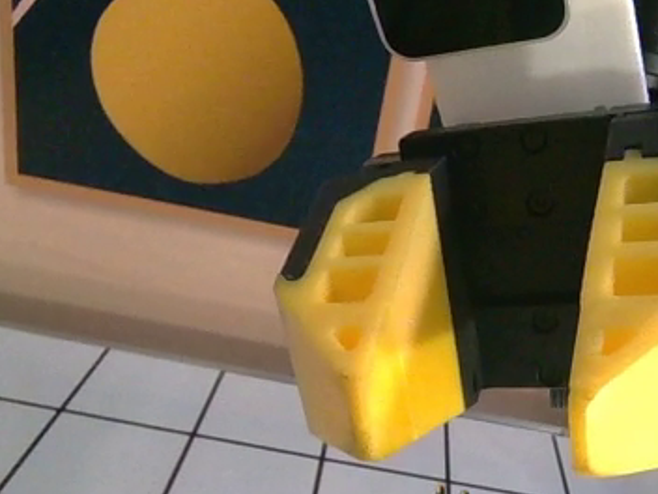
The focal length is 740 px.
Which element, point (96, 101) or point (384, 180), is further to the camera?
point (96, 101)

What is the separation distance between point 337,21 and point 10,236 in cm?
36.4

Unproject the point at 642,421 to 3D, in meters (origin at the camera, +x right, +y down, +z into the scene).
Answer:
(0.047, 0.026, 0.104)

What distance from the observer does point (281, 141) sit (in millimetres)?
670

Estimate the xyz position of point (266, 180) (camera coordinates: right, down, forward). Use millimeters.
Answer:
(-54, -58, 684)

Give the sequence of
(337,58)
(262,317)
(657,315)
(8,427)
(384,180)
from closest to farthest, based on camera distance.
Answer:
1. (657,315)
2. (384,180)
3. (8,427)
4. (337,58)
5. (262,317)

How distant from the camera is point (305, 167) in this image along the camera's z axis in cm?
67.5

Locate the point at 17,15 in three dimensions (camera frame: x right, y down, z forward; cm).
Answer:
(-25.0, -18.6, 65.6)

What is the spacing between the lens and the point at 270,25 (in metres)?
0.63

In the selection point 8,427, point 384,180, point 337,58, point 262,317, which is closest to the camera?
point 384,180

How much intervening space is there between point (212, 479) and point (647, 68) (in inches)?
16.63

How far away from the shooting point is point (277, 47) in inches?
25.20

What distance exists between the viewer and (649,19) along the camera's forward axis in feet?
0.70

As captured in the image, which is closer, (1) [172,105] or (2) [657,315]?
(2) [657,315]

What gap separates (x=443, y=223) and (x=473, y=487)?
1.465 ft

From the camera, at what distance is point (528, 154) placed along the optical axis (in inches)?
6.64

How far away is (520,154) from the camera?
0.555ft

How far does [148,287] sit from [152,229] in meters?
0.06

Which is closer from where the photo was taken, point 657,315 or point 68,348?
point 657,315

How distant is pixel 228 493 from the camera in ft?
1.70

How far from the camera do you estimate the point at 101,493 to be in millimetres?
504

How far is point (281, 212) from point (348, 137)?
0.09m

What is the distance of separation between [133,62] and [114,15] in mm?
38
